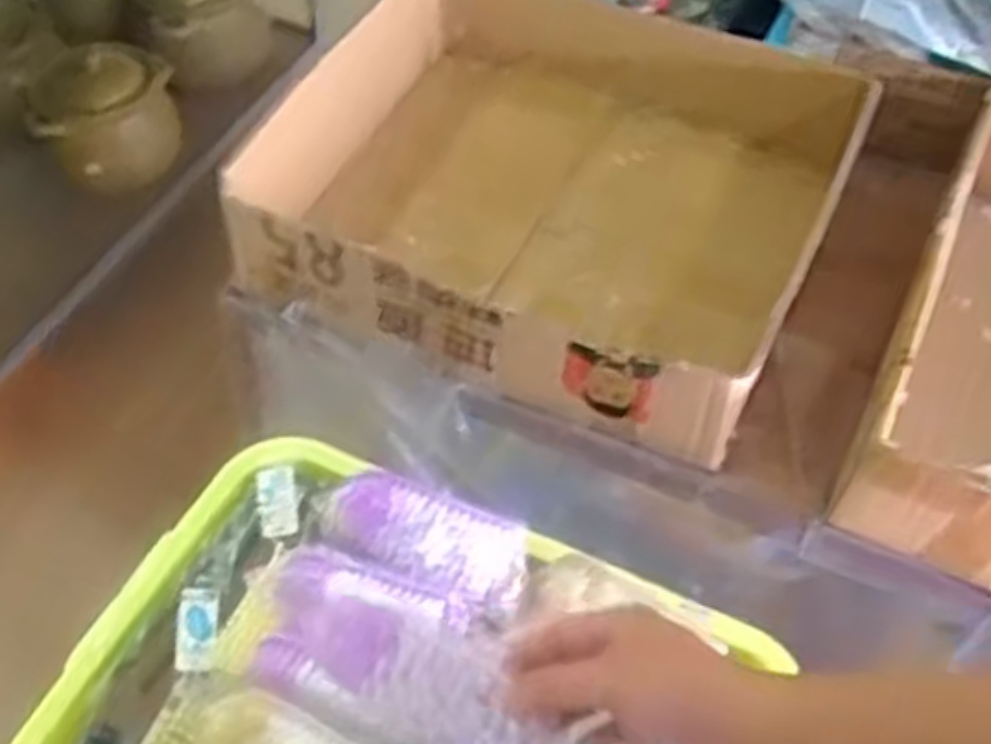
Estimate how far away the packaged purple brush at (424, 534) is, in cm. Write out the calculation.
Edge pixels: (331, 494), (527, 579)
Real size parallel to the image plane ≈ 15.2 cm
Size in pixels = √((527 − 331)² + (579 − 494)²) = 214 px
Focal length ≈ 1200 px
Depth = focal length × real size ÷ size in pixels = 1200 × 15.2 ÷ 214 = 85.2 cm
